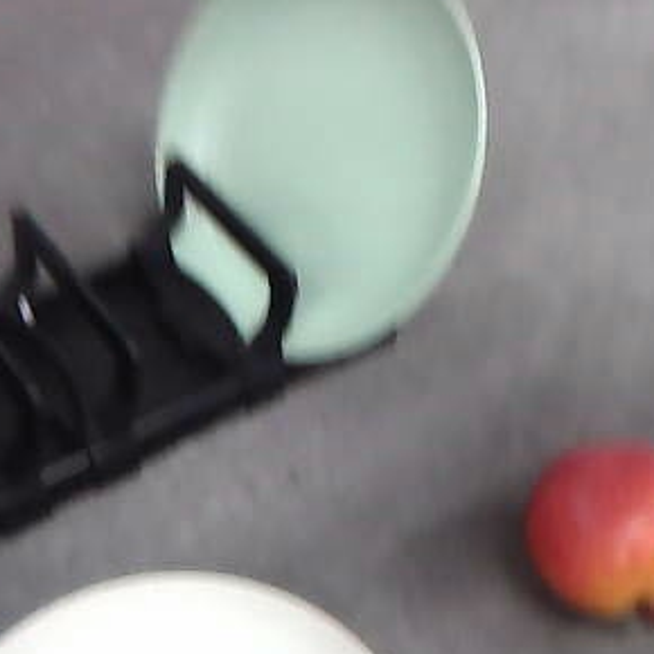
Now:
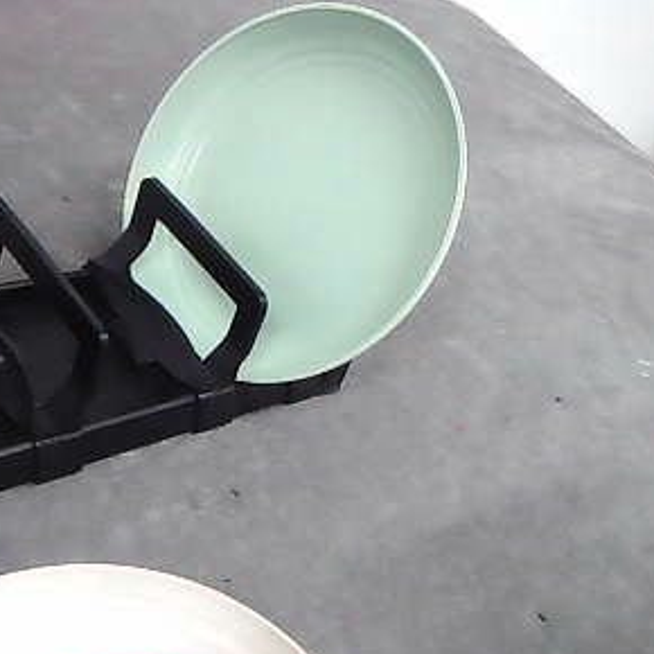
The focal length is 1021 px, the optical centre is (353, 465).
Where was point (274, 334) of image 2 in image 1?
[314, 304]
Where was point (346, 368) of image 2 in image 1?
[393, 326]
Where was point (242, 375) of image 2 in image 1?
[286, 354]
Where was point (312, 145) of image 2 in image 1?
[335, 95]
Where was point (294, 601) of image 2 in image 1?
[354, 580]
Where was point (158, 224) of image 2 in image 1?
[188, 201]
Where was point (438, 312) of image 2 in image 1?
[500, 232]
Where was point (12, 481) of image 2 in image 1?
[75, 494]
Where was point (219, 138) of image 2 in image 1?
[242, 97]
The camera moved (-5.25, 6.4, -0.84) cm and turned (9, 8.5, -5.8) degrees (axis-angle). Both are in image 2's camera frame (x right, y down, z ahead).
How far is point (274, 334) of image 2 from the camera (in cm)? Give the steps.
Match in image 1: (314, 304)
Lens distortion: small
With the camera's turn undone = (314, 304) rotated by (-9, -8.5, 5.8) degrees = (170, 454)
Parallax in y = 454 − 334 = 120 px
Pixels from centre = 454 − 465 = -11 px
Depth = (focal length × move down − pixels from centre × move ahead) ÷ parallax = (1021 × 6.4 − (-11) × (-0.84)) ÷ 120 = (6534.4 − 9.24) ÷ 120 = 6525.16 ÷ 120 = 54.4 cm
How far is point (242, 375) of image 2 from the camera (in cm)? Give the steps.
Match in image 1: (286, 354)
Lens distortion: small
With the camera's turn undone = (286, 354) rotated by (-9, -8.5, 5.8) degrees = (136, 500)
Parallax in y = 500 − 375 = 125 px
Pixels from centre = 500 − 465 = 35 px
Depth = (focal length × move down − pixels from centre × move ahead) ÷ parallax = (1021 × 6.4 − 35 × (-0.84)) ÷ 125 = (6534.4 − (-29.4)) ÷ 125 = 6563.8 ÷ 125 = 52.5 cm
